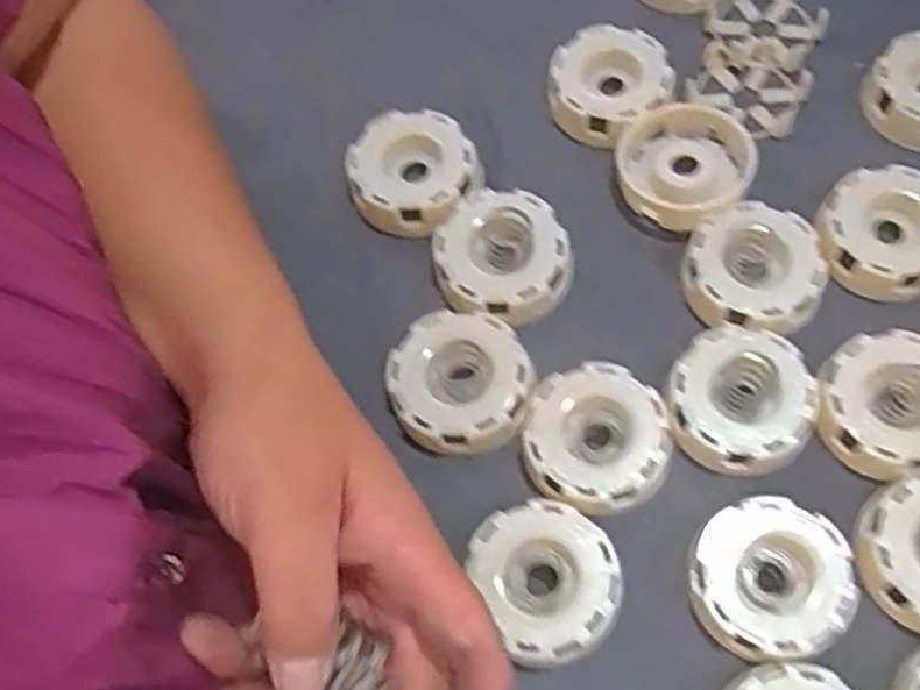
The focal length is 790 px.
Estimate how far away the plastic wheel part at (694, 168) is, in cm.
40.7
